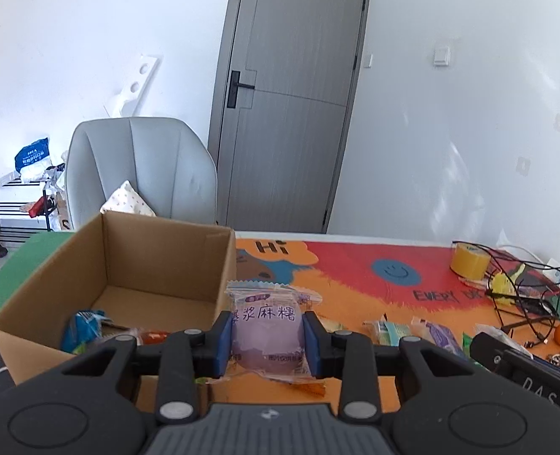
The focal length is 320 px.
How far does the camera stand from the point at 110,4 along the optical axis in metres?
1.33

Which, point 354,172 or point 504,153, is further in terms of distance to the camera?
point 354,172

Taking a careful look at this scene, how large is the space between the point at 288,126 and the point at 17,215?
6.484 feet

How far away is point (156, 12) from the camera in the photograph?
1.44m

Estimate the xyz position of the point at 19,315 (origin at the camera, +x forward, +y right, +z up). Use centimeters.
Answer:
(16.4, -19.1, -6.2)

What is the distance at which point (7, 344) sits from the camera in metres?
0.13

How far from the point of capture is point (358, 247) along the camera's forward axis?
0.60 m

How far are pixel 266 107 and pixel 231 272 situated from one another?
1.76 m

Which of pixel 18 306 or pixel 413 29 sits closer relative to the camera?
pixel 18 306

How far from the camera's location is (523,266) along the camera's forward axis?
47.7cm

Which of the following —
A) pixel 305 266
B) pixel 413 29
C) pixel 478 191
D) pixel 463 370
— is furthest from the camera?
pixel 413 29

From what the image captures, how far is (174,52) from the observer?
157.5cm

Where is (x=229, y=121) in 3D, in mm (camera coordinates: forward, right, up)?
(1829, -304, 650)

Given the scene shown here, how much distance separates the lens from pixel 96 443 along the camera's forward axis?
0.04m

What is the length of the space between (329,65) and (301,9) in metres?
0.42

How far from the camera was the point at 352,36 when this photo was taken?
69.33 inches

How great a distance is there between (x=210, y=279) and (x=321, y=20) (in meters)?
1.95

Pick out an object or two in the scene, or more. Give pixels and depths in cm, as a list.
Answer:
- purple mochi snack packet (269, 329): 13.2 cm
- open cardboard box (164, 266): 33.8 cm
- grey chair (138, 169): 87.1 cm
- blue packet (81, 331): 23.0 cm
